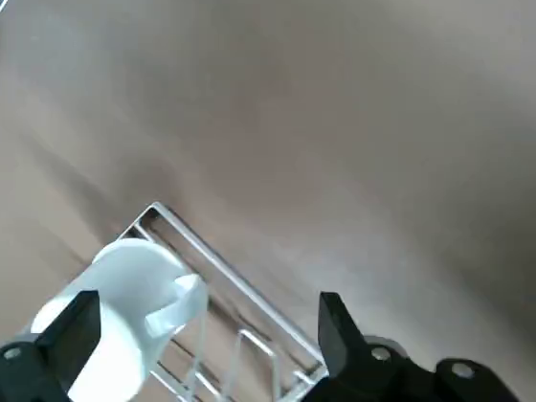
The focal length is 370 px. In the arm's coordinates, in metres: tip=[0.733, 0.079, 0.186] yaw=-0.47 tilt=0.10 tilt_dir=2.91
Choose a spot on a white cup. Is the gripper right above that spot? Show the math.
White cup: at (129, 310)
Where the gripper would land: (244, 203)
Offset right in the picture ~ -0.046 m
Offset up in the picture ~ -0.021 m
Picture right, in the arm's axes = (cos(yaw), sin(yaw)) = (cos(-0.47), sin(-0.47)) = (0.892, -0.453)
Picture up, in the arm's axes = (-sin(yaw), cos(yaw)) = (0.453, 0.892)
Move = offset right * picture right + offset up * picture up = -0.046 * (0.892, -0.453) + (-0.021) * (0.453, 0.892) = (-0.051, 0.002) m
New position = tip + move = (0.733, 0.079) + (-0.051, 0.002) = (0.682, 0.081) m
Distance to move = sqrt((-0.051)**2 + 0.002**2) = 0.051 m
Lined up (within 0.02 m)? 0.051 >= 0.02, so no
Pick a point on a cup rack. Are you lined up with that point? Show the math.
Cup rack: at (261, 343)
Where the gripper would land: (244, 203)
Offset right in the picture ~ 0.017 m
Offset up in the picture ~ -0.137 m
Picture right, in the arm's axes = (cos(yaw), sin(yaw)) = (cos(-0.47), sin(-0.47)) = (0.892, -0.453)
Picture up, in the arm's axes = (-sin(yaw), cos(yaw)) = (0.453, 0.892)
Move = offset right * picture right + offset up * picture up = 0.017 * (0.892, -0.453) + (-0.137) * (0.453, 0.892) = (-0.047, -0.130) m
New position = tip + move = (0.733, 0.079) + (-0.047, -0.130) = (0.686, -0.051) m
Distance to move = sqrt((-0.047)**2 + (-0.130)**2) = 0.138 m
Lined up (within 0.02 m)? 0.138 >= 0.02, so no
